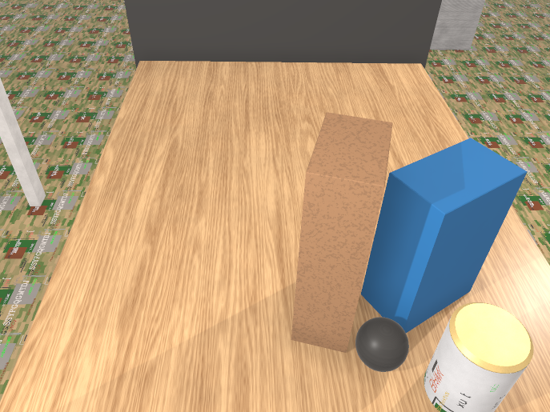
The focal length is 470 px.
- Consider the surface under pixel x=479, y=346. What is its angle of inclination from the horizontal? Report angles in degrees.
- 0°.
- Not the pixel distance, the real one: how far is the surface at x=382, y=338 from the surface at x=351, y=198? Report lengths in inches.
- 7 inches.
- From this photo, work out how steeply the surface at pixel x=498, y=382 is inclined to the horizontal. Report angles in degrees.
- 90°.
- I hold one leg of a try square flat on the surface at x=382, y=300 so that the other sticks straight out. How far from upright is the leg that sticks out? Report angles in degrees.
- 90°.
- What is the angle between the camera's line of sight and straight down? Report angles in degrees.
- 48°.
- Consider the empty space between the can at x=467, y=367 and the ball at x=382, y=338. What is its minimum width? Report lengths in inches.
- 1 inch.
